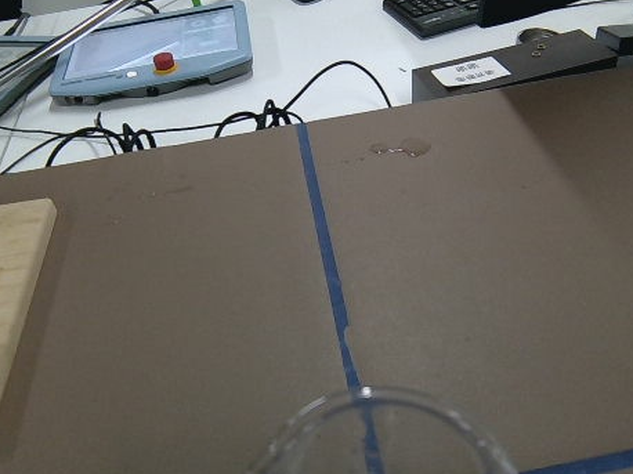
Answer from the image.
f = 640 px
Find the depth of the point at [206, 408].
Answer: 0.412 metres.
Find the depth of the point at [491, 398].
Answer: 0.395 metres.
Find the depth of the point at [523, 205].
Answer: 0.521 metres.
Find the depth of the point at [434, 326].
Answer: 0.440 metres.
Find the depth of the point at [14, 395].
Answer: 0.436 metres.
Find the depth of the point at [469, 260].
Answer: 0.482 metres.
